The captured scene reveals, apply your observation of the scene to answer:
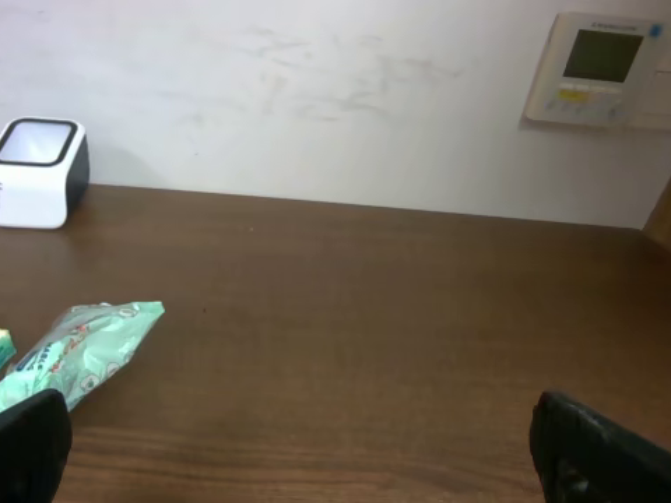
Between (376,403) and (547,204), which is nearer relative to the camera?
(376,403)

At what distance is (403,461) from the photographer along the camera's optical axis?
0.289 meters

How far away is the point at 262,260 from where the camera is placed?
1.574ft

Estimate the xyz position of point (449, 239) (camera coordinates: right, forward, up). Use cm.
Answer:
(14.5, 60.0, 1.5)

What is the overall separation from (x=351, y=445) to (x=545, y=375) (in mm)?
190

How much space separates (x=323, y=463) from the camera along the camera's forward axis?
278 millimetres

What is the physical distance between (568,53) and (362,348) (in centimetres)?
49.2

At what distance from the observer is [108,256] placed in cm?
43.9

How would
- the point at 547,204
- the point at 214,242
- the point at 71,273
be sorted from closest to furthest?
1. the point at 71,273
2. the point at 214,242
3. the point at 547,204

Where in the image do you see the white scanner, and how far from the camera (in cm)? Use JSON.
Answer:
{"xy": [34, 172], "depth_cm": 44.5}

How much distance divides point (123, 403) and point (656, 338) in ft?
1.593

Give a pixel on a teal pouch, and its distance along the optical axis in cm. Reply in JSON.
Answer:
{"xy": [62, 365], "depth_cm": 25.5}

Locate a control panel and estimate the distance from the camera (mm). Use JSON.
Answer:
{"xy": [605, 70], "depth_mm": 629}

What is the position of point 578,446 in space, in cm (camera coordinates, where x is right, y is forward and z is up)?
(4.2, 8.3, -3.4)

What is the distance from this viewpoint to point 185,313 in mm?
381

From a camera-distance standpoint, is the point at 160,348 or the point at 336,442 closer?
the point at 336,442

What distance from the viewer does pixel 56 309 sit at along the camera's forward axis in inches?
14.08

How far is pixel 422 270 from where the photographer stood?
0.516m

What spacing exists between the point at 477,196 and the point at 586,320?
10.42 inches

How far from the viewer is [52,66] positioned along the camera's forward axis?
518 millimetres
